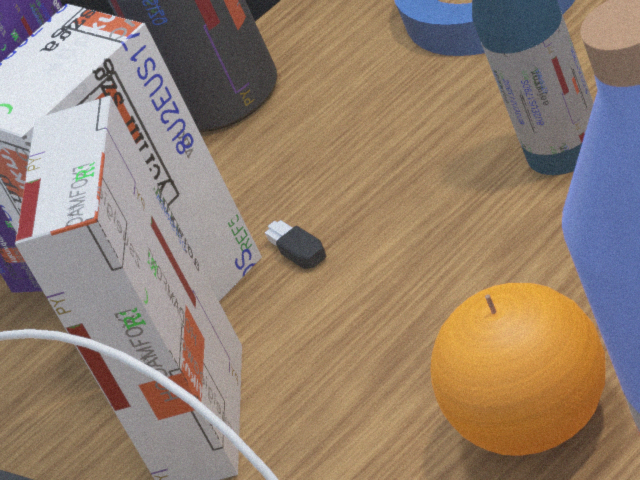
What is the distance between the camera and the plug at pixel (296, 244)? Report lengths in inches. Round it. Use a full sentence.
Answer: From where the picture was taken, the plug at pixel (296, 244) is about 47 inches away.
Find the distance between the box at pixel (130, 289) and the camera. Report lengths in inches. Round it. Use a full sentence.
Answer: The photo places the box at pixel (130, 289) at a depth of 40 inches.
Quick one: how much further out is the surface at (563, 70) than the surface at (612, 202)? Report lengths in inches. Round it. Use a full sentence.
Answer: The front-to-back separation from the surface at (612, 202) back to the surface at (563, 70) is 16 inches.
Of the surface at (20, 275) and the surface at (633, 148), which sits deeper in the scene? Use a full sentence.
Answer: From the camera's viewpoint, the farther of the surface at (20, 275) and the surface at (633, 148) is the surface at (20, 275).
